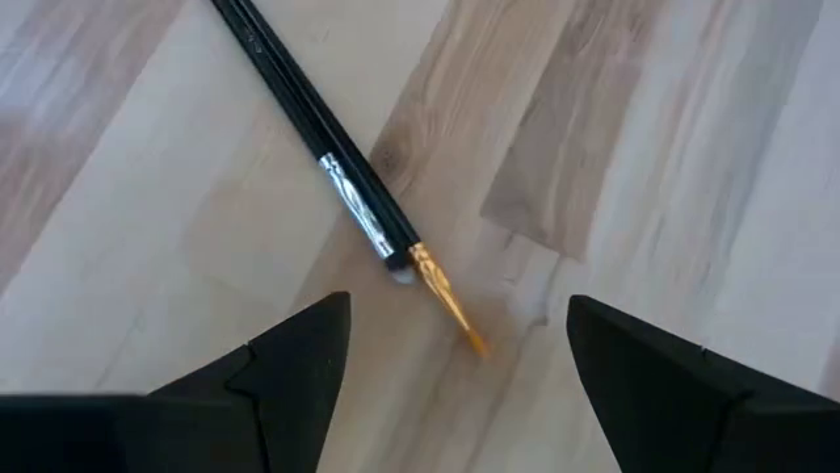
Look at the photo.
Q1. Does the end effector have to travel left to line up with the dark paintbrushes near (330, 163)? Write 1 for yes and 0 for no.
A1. 1

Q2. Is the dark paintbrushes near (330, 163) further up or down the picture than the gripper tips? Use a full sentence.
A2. In the picture, the dark paintbrushes near (330, 163) appears further up.

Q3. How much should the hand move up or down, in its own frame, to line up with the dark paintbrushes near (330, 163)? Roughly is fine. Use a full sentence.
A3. Viewed through the wrist-mounted camera, the dark paintbrushes near (330, 163) are displaced vertically from the gripper's boresight by 28 mm up.

